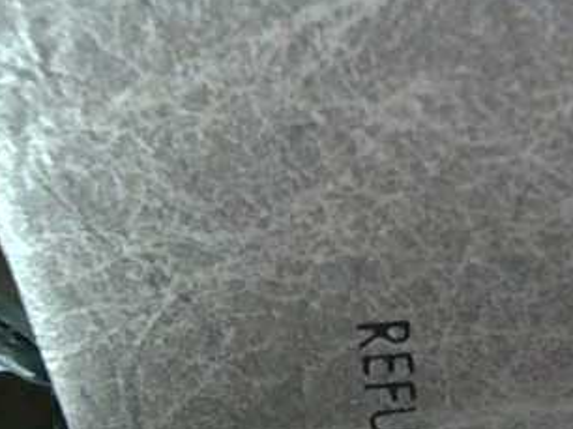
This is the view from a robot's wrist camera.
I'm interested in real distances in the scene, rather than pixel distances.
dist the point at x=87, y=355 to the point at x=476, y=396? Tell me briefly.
Approximately 3.5 cm.
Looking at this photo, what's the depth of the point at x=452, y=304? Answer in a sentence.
Its depth is about 6.1 cm.
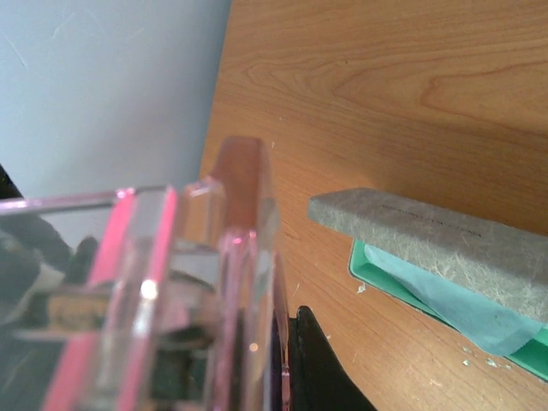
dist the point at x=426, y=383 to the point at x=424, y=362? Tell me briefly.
Approximately 1.5 cm.
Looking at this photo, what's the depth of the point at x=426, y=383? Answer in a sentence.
Its depth is about 25.6 cm.
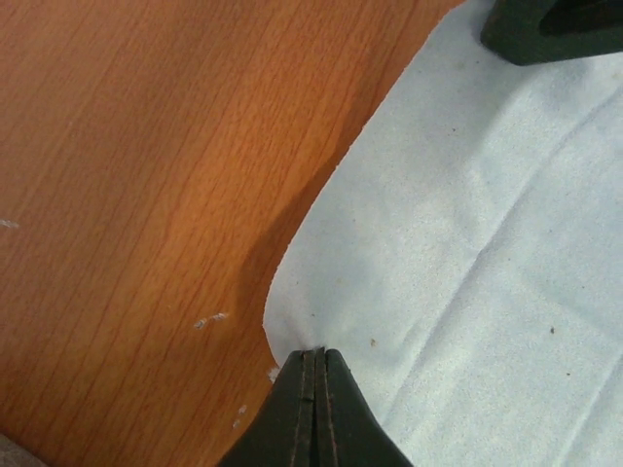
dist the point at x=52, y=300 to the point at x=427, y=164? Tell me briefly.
Approximately 12.2 cm.
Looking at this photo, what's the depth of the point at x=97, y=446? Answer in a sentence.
Its depth is about 11.0 cm.
